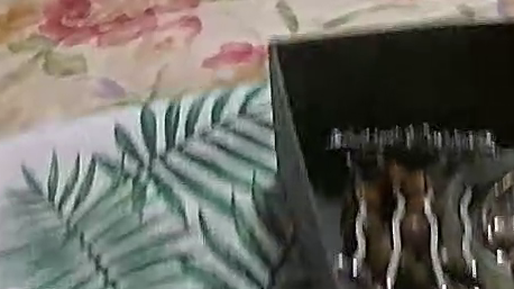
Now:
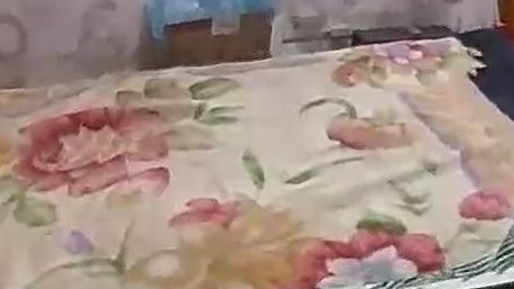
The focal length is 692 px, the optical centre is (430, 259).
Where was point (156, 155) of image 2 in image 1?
[187, 6]
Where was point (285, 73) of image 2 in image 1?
out of view
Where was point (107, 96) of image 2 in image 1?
out of view
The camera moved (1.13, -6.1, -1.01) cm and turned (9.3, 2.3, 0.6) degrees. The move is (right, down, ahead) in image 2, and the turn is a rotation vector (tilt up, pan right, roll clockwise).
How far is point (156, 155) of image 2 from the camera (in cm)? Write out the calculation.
In image 1: (187, 6)
Lens distortion: too large to triangulate
Estimated depth ≈ 101.5 cm
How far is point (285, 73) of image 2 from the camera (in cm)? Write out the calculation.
In image 1: out of view, so can't triangulate
Estimated depth ≈ 128.9 cm
